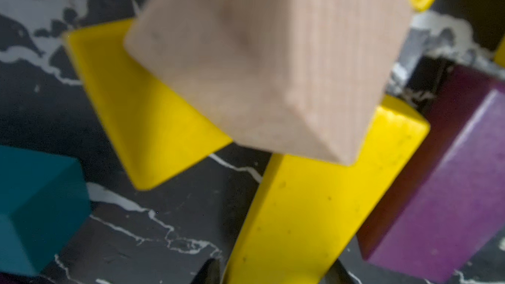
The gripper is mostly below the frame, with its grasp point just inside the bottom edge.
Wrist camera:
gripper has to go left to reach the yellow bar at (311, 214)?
no
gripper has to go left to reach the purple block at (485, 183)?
no
